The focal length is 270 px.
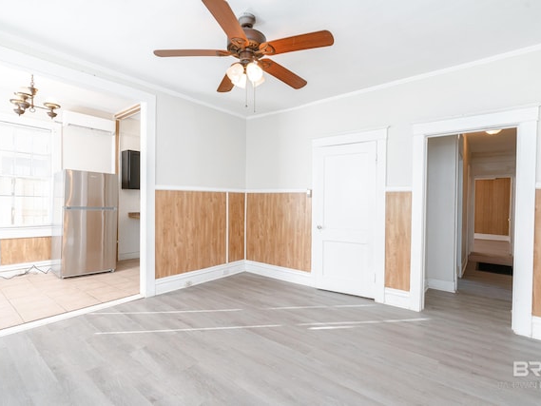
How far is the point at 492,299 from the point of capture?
140 inches

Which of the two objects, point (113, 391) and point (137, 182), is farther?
point (137, 182)

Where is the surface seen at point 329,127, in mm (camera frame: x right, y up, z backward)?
(863, 1095, -3957)

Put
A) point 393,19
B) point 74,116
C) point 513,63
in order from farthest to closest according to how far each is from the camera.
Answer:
1. point 74,116
2. point 513,63
3. point 393,19

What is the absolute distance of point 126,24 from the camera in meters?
2.37

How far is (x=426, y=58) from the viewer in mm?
2800

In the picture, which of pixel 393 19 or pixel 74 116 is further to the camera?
pixel 74 116

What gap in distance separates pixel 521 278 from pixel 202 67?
3928 mm

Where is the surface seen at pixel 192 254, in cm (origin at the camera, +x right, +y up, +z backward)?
(-117, -78, -415)

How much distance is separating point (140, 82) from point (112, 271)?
325cm

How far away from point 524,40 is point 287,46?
7.45ft

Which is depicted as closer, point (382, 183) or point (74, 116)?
point (382, 183)

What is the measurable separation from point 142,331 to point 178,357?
67 centimetres

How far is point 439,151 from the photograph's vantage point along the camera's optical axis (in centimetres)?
403

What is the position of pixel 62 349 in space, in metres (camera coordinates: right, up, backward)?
(-1.77, -1.25, -2.36)

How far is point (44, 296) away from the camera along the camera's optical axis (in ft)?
11.7

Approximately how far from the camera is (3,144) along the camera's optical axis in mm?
4497

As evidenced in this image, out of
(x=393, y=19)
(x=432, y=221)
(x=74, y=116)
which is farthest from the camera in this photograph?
(x=74, y=116)

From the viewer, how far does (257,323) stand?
9.44ft

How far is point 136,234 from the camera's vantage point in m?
5.92

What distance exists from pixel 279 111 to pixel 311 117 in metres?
0.64

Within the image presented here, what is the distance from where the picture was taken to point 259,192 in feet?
15.8

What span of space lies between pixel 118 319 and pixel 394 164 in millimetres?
3635
